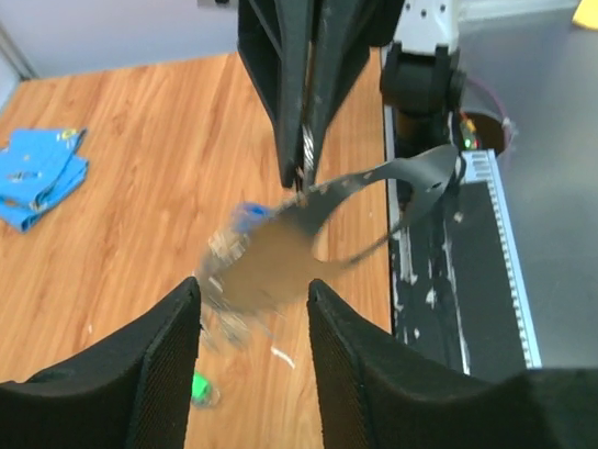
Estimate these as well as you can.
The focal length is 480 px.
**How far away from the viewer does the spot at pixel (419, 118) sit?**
Seen from the camera, the spot at pixel (419, 118) lies at a depth of 571 mm.

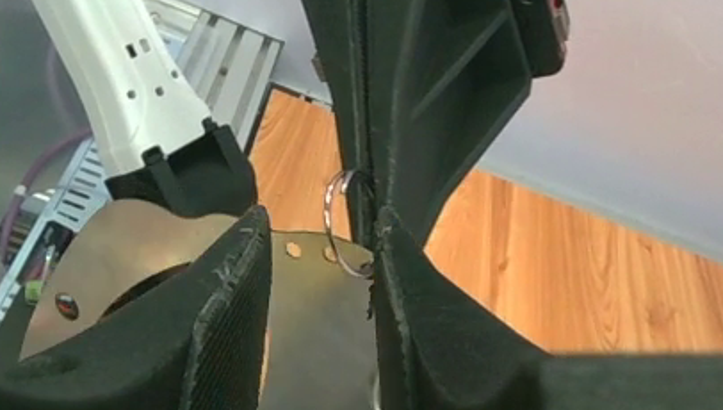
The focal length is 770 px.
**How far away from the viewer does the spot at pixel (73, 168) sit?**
Seen from the camera, the spot at pixel (73, 168) lies at a depth of 613 mm.

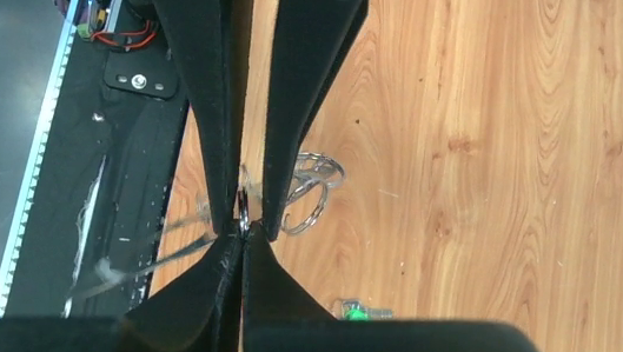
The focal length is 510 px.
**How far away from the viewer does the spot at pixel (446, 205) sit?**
Seen from the camera, the spot at pixel (446, 205) lies at a depth of 535 mm.

